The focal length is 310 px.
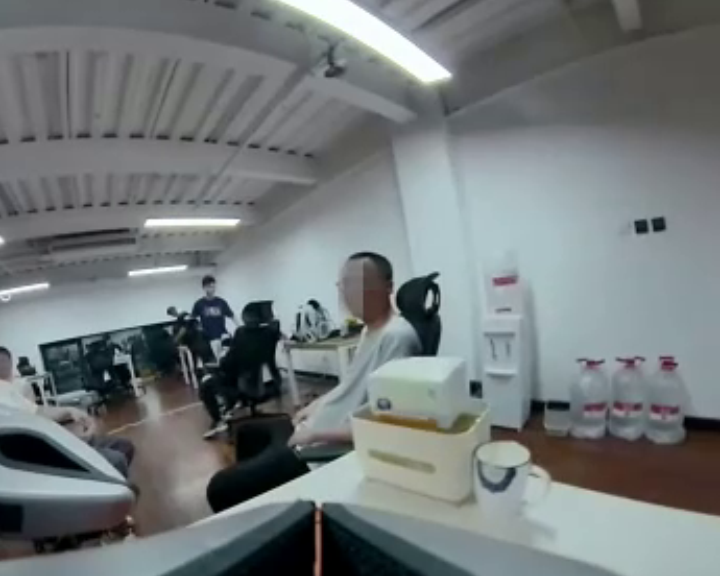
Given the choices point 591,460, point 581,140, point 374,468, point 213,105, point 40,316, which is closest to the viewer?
point 374,468

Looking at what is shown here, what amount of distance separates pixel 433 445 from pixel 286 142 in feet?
11.832

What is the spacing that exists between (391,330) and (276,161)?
304.4 centimetres

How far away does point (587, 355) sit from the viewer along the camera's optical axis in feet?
6.437

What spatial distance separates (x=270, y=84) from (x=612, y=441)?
3538 mm

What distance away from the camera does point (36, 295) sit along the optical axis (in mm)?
3411

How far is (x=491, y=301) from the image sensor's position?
7.362ft

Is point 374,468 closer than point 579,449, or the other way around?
point 374,468

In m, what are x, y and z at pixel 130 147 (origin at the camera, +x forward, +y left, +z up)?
(2.402, 2.007, 1.372)

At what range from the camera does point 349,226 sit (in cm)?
355.1

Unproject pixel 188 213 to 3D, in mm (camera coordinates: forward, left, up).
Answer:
(3971, 2282, 1082)

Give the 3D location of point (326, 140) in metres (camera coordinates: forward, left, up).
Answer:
(3.534, 0.351, 1.681)

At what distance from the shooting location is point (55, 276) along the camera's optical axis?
3624mm

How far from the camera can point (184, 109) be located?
7.678 feet

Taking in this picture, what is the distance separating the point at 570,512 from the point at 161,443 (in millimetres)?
3174

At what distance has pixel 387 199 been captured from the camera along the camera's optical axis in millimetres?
3203

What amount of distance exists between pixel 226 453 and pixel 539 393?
253.3cm

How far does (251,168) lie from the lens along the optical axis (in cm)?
323.1

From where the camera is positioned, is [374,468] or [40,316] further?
[40,316]

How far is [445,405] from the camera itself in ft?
1.367

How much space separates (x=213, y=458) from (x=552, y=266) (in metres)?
2.946

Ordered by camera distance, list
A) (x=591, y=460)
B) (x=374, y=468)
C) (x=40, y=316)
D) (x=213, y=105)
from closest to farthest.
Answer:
(x=374, y=468) → (x=591, y=460) → (x=213, y=105) → (x=40, y=316)

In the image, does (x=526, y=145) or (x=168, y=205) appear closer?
(x=526, y=145)
